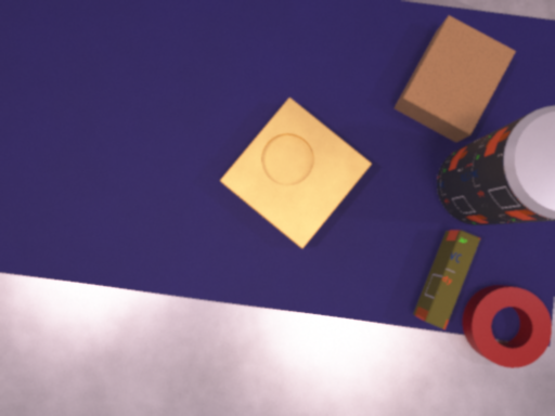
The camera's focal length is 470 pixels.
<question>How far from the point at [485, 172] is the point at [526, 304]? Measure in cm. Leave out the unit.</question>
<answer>13.4</answer>
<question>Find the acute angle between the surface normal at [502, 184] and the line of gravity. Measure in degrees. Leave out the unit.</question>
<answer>90</answer>
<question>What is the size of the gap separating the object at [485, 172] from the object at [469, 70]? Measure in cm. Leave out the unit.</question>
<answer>0.6</answer>
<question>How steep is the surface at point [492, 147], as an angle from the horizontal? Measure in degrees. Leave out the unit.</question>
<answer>90</answer>
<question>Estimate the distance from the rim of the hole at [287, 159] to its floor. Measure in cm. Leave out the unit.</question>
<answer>0.6</answer>
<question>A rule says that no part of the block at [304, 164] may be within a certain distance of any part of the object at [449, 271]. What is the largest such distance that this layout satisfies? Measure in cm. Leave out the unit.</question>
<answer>8.3</answer>
